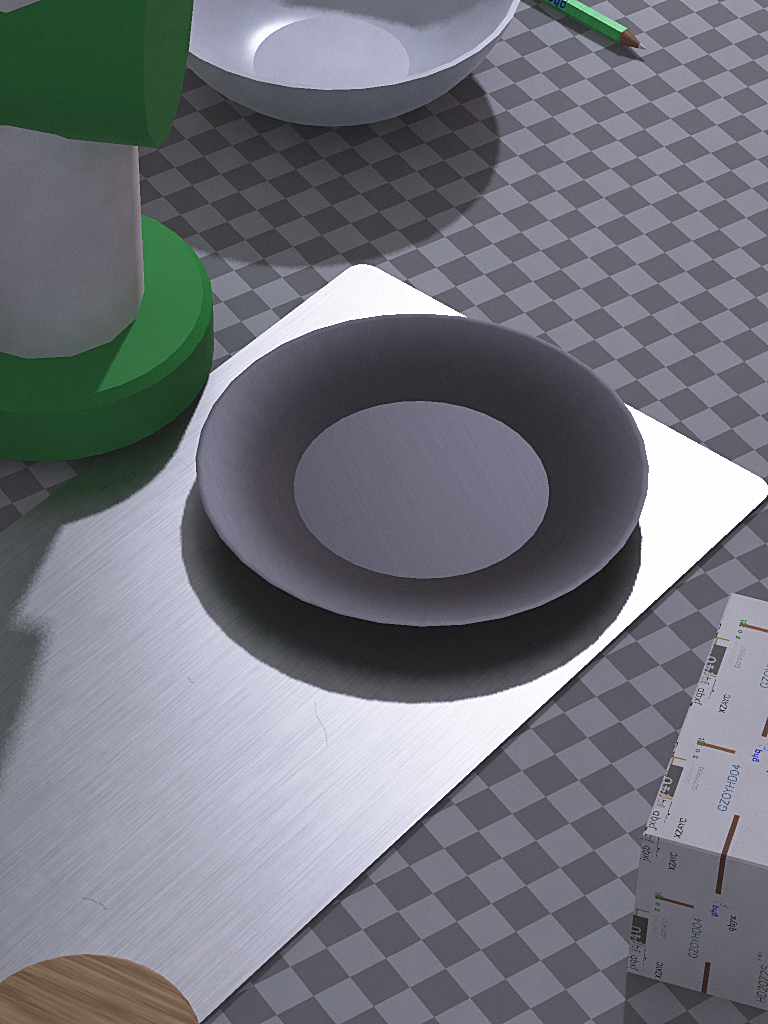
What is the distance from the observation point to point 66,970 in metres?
1.000

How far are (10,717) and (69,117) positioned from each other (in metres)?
0.232

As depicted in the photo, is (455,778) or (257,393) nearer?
(455,778)

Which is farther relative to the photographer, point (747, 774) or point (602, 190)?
point (602, 190)

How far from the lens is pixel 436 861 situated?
118.9 centimetres

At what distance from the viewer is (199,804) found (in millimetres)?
1203

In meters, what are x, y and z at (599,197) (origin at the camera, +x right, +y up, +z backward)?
(0.099, 0.145, -1.471)

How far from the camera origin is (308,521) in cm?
130.6

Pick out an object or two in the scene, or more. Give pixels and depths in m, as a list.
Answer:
- plate [422, 469]: 1.330 m

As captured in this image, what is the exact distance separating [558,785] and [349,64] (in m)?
0.458

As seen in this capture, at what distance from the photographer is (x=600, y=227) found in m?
1.456

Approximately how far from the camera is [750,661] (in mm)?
1158

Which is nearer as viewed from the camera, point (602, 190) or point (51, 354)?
point (51, 354)

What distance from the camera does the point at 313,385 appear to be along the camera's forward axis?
1.355m

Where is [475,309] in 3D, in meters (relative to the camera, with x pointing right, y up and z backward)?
(0.041, 0.090, -1.413)

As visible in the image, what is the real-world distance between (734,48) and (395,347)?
29.4 cm

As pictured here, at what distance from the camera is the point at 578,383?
1.351 metres

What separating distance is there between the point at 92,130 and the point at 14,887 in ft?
0.961
